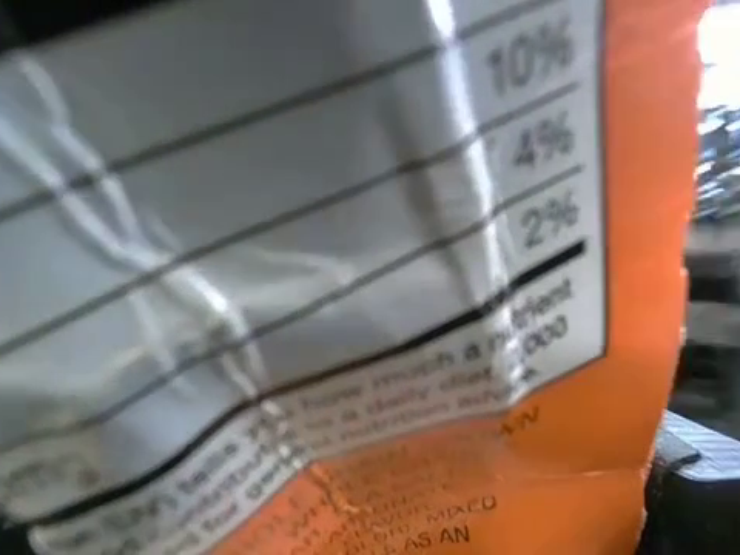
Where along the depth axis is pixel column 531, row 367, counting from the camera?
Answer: 6.1cm
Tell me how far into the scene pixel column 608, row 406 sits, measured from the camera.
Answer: 6.7cm
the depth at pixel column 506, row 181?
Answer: 5.1cm
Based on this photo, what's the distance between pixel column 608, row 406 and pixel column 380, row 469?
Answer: 3.1cm
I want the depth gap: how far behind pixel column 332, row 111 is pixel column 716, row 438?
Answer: 2.4cm
